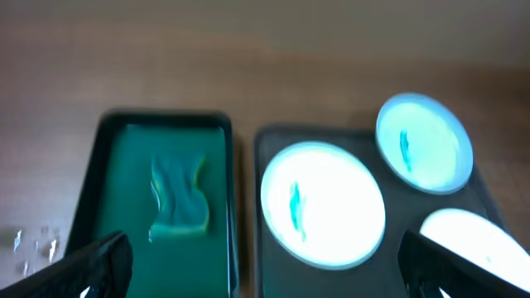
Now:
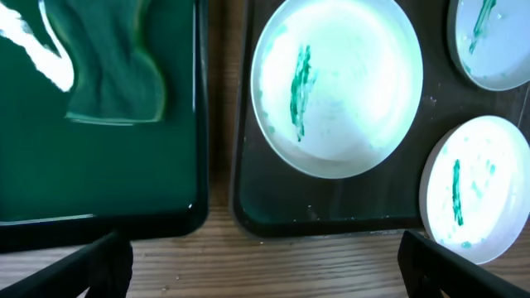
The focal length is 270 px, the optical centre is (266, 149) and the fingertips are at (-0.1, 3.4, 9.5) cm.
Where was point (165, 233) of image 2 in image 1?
out of view
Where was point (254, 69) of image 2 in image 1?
[263, 195]
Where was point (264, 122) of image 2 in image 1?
[275, 231]
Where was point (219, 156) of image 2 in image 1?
[246, 259]
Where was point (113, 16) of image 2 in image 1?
[185, 173]
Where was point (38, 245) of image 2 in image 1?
out of view
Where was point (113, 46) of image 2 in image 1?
[183, 187]
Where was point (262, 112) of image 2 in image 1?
[272, 224]
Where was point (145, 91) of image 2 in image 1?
[198, 209]
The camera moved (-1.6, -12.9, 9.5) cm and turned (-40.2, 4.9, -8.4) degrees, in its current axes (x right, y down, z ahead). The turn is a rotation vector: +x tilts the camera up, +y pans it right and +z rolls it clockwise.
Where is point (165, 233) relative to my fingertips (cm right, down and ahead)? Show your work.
Same point in image 1: out of view, so can't triangulate
Estimated depth: about 22.8 cm
Right of the camera = (x - centre x) * depth / focal length = (165 - 266) * 22.8 / 270 = -8.5 cm
Down from the camera = (y - centre y) * depth / focal length = (233 - 149) * 22.8 / 270 = 7.1 cm
From the fingertips = (right, down, depth) - fingertips = (-8.5, 7.1, 22.8) - (-0.1, 3.4, 9.5) = (-8.4, 3.7, 13.3) cm
Would the fingertips close on that exact spot? no
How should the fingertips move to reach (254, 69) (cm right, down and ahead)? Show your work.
Same point in image 1: (263, 195)
Lens distortion: small
With the camera's turn undone = (263, 195) rotated by (40.2, -4.9, 8.4) degrees = (245, -13)
Shift in y = -13 - 69 = -82 px
Pixels from centre = -13 - 149 = -162 px
Depth = (focal length * move down - pixels from centre * move ahead) / shift = (270 * (-12.9) - (-162) * 9.5) / (-82) = (-3483 - (-1539)) / (-82) = -1944 / (-82) = 23.7 cm
Right of the camera = (x - centre x) * depth / focal length = (254 - 266) * 23.7 / 270 = -1.1 cm
Down from the camera = (y - centre y) * depth / focal length = (69 - 149) * 23.7 / 270 = -7.0 cm
From the fingertips = (right, down, depth) - fingertips = (-1.1, -7.0, 23.7) - (-0.1, 3.4, 9.5) = (-1.0, -10.4, 14.2) cm
Would the fingertips close on that exact spot? no
